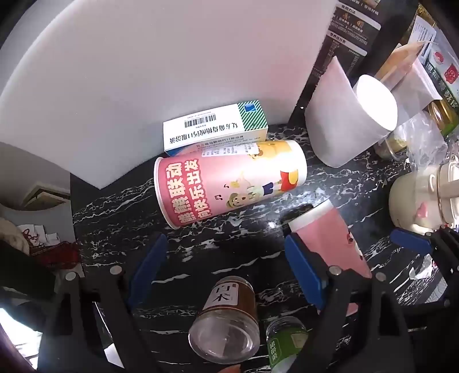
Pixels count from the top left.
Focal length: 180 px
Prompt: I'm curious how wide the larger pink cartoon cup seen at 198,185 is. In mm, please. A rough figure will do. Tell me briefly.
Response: Probably around 69 millimeters.

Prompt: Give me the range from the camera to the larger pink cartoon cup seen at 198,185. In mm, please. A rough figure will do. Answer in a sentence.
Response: I'd say 174 millimeters.

